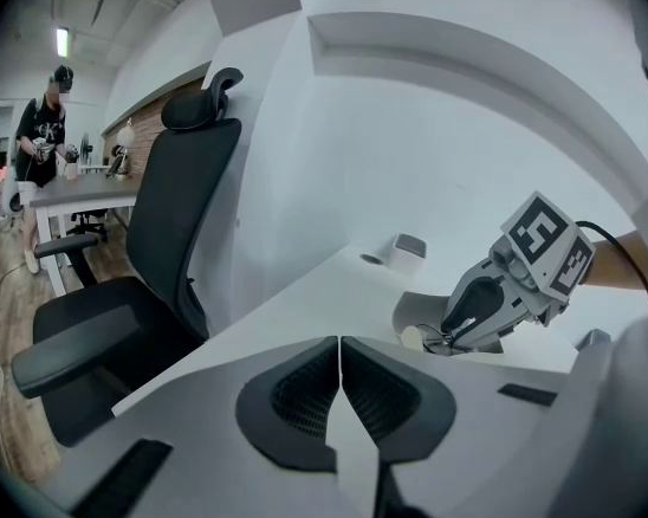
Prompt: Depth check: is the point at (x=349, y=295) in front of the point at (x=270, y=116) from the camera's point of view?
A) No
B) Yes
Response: B)

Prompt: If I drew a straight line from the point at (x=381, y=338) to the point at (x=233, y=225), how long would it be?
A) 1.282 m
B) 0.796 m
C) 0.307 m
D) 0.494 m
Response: D)

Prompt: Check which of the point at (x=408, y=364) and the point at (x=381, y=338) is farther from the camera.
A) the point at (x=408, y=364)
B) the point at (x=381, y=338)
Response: B)

